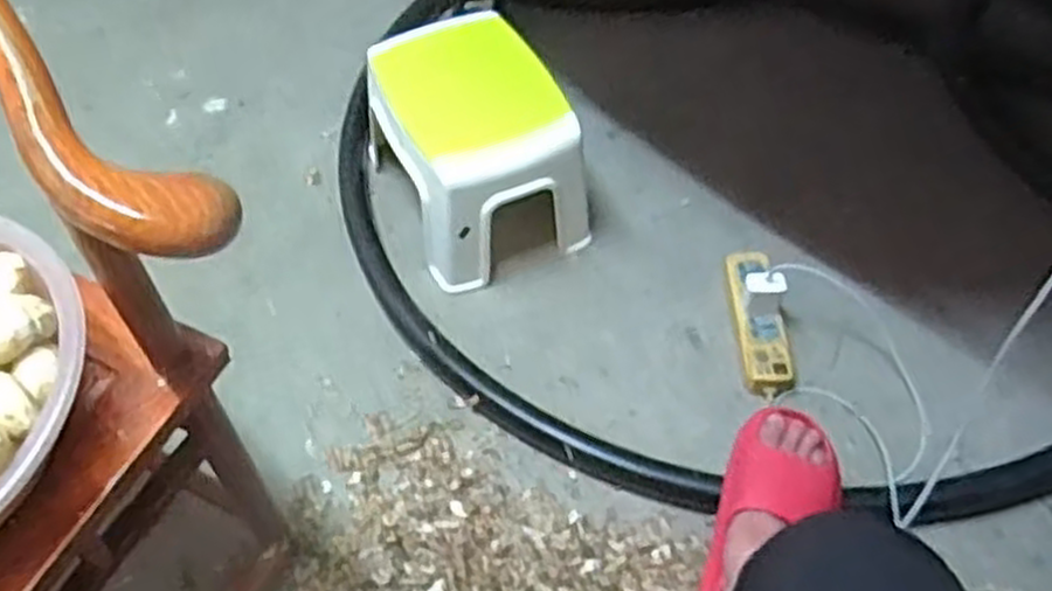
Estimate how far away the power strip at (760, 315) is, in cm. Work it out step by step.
Edges: (751, 251), (770, 397)
Physical size ≈ 18.3 cm
Size in the image = √((770 - 751)² + (397 - 251)²) = 147 px
Focal length ≈ 910 px
Distance = focal length × physical size / size in the image = 910 × 18.3 / 147 = 113.3 cm
